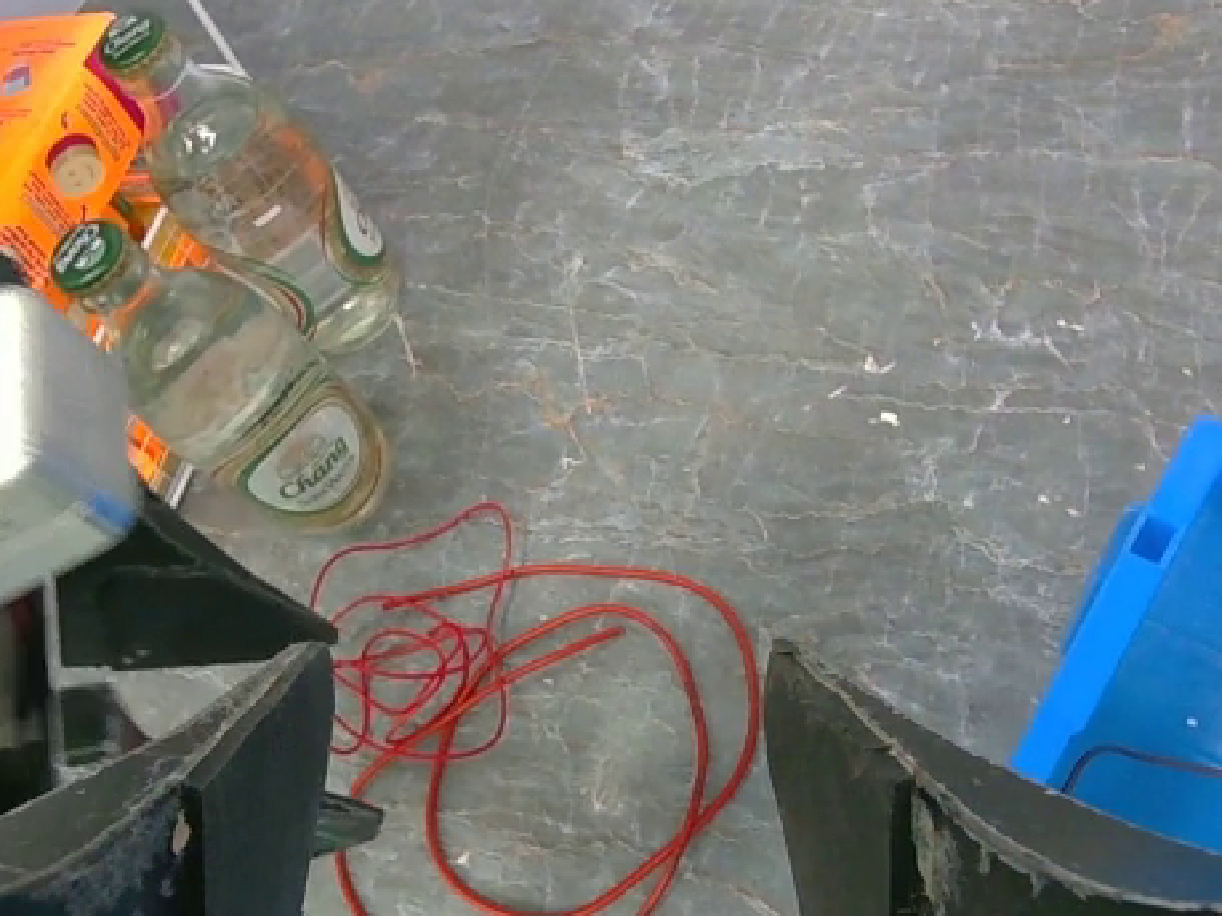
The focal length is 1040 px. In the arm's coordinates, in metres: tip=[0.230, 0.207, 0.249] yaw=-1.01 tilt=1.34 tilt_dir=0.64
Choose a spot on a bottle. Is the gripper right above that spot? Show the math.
Bottle: pixel (230, 384)
Spot straight below the gripper: (757, 881)
Offset right in the image: about -0.154 m
Offset up in the image: about 0.159 m
Image right, in the arm's axes = (cos(yaw), sin(yaw)) = (cos(-1.01), sin(-1.01)) = (0.532, -0.847)
Image up, in the arm's axes = (-sin(yaw), cos(yaw)) = (0.847, 0.532)
Move = offset right * image right + offset up * image up = -0.154 * (0.532, -0.847) + 0.159 * (0.847, 0.532) = (0.053, 0.215) m
New position = tip + move = (0.230, 0.207) + (0.053, 0.215) = (0.283, 0.422) m
Length of the move = sqrt(0.053^2 + 0.215^2) = 0.221 m
Lined up (within 0.02 m)? 0.221 >= 0.02, so no
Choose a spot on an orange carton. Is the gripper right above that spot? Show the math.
Orange carton: pixel (6, 118)
Spot straight below the gripper: (757, 881)
Offset right in the image: about -0.246 m
Offset up in the image: about 0.279 m
Image right, in the arm's axes = (cos(yaw), sin(yaw)) = (cos(-1.01), sin(-1.01)) = (0.532, -0.847)
Image up, in the arm's axes = (-sin(yaw), cos(yaw)) = (0.847, 0.532)
Move = offset right * image right + offset up * image up = -0.246 * (0.532, -0.847) + 0.279 * (0.847, 0.532) = (0.105, 0.357) m
New position = tip + move = (0.230, 0.207) + (0.105, 0.357) = (0.335, 0.564) m
Length of the move = sqrt(0.105^2 + 0.357^2) = 0.372 m
Lined up (within 0.02 m)? 0.372 >= 0.02, so no
